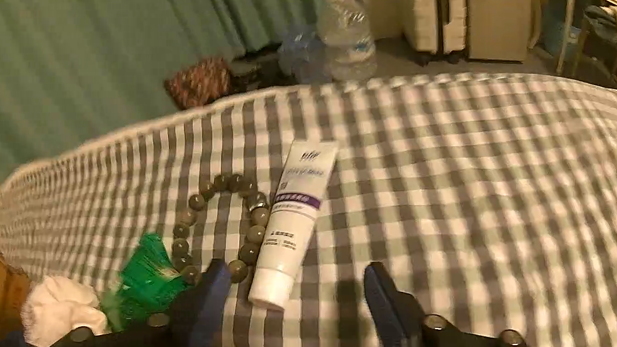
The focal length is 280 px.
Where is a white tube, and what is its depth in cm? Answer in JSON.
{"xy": [293, 224], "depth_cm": 13.8}
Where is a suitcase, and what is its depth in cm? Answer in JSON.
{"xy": [435, 0], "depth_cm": 93.0}
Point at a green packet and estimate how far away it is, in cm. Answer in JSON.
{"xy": [147, 279], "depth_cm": 14.1}
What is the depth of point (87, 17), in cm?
64.4
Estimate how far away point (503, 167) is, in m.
0.135
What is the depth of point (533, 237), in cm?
10.8
